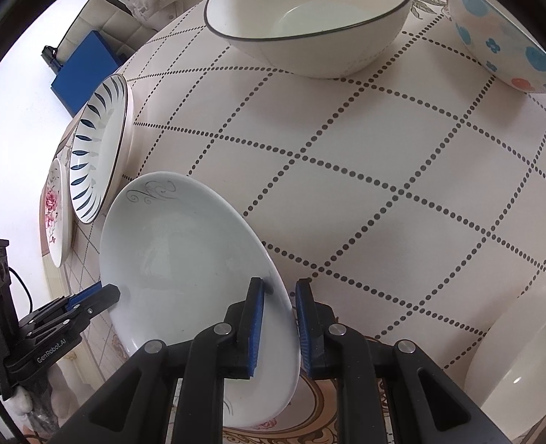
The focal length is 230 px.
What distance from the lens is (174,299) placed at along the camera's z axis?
17.1 cm

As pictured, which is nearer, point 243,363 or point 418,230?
point 243,363

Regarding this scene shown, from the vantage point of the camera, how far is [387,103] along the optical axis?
0.353ft

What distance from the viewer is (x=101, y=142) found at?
23.2 cm

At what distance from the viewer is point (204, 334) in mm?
75

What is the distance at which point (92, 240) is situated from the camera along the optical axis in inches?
9.83

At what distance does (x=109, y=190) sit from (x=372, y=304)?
0.229 meters

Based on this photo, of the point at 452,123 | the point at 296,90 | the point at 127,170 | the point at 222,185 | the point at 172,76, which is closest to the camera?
the point at 452,123

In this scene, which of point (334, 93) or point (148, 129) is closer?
point (334, 93)

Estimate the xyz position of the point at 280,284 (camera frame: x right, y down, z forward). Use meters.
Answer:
(0.003, 0.029, 0.105)

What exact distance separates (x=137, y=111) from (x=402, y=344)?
28.6cm

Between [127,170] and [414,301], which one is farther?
[127,170]

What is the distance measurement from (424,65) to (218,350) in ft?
0.605

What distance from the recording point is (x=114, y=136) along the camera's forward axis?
0.215 meters

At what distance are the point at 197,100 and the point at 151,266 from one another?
145mm

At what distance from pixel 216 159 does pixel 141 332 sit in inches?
6.96

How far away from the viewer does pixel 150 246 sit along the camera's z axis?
0.172 m

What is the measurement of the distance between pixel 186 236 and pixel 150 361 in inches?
4.17

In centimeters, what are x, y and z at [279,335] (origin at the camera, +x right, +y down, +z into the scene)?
(0.3, 6.1, 11.2)

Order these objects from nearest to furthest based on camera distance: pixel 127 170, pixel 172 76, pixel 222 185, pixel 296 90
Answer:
pixel 296 90 < pixel 222 185 < pixel 172 76 < pixel 127 170

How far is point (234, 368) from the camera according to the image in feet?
0.207

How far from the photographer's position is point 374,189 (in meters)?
0.115

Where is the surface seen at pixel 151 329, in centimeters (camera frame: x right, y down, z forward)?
(-11.7, 10.1, 17.8)
